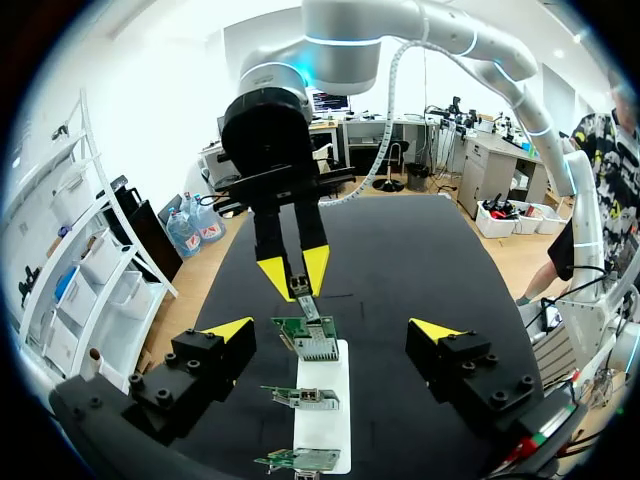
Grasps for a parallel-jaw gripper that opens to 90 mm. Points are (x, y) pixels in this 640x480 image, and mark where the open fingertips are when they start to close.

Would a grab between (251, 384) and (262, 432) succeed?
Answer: No

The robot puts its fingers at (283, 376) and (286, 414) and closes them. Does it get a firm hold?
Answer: Yes

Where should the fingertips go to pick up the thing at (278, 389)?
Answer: [[301, 420], [306, 373]]

